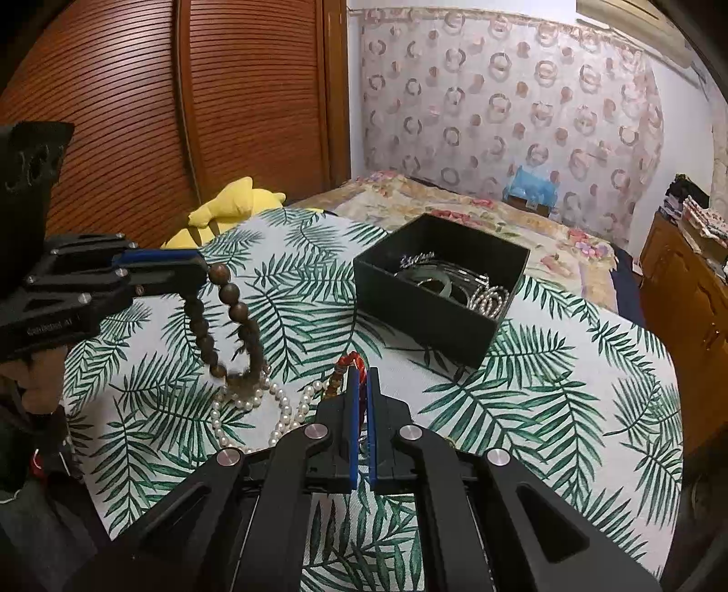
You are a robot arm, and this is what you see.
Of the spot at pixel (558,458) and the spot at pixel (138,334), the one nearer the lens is the spot at pixel (558,458).
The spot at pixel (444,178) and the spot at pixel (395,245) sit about 198.7 centimeters from each other.
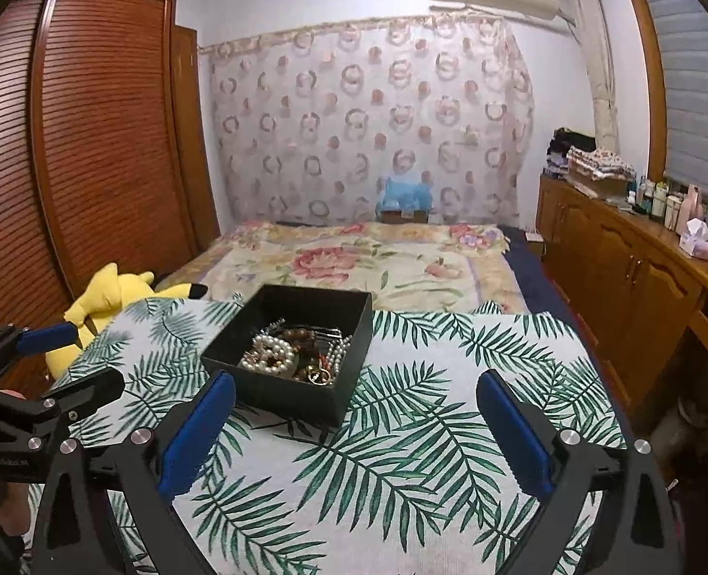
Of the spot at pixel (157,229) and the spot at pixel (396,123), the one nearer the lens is the spot at pixel (157,229).
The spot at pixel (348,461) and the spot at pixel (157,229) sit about 127.2 centimeters from each other.
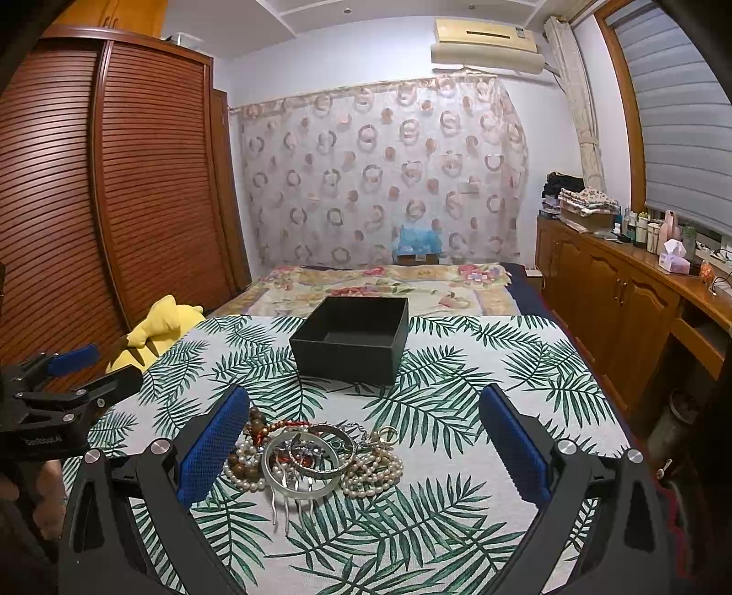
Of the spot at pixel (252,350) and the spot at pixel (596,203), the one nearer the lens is the spot at pixel (252,350).
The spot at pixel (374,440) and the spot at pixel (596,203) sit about 174.1 centimeters from each other.
